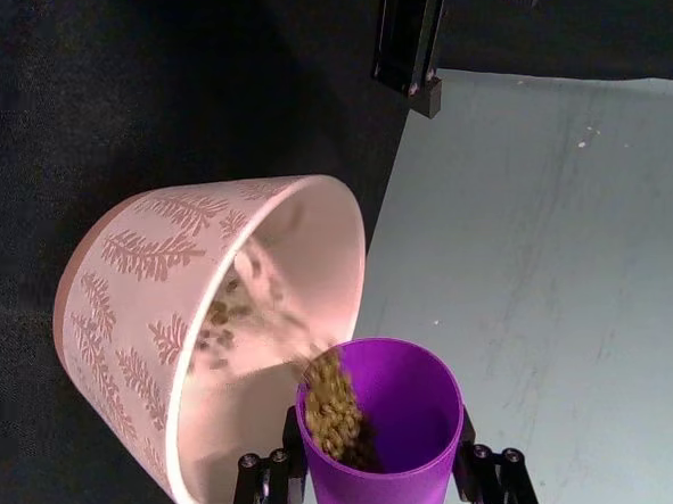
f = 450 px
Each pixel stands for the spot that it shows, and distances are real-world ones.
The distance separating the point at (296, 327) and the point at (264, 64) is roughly 14.0 centimetres.
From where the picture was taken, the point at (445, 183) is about 73.3 centimetres away.
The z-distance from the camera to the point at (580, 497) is 60.9 centimetres.
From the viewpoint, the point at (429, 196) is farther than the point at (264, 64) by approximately 50.2 centimetres.
